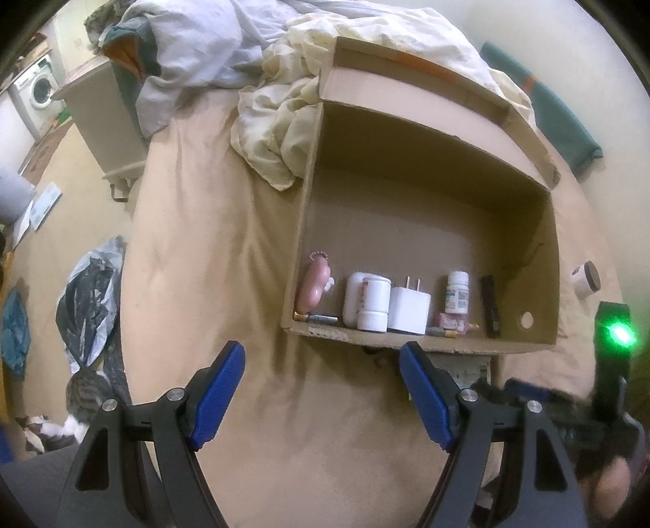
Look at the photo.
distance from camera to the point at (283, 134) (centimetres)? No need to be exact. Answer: 26 cm
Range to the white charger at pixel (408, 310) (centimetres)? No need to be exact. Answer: 23 cm
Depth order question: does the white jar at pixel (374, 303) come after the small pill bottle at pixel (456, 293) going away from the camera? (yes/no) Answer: no
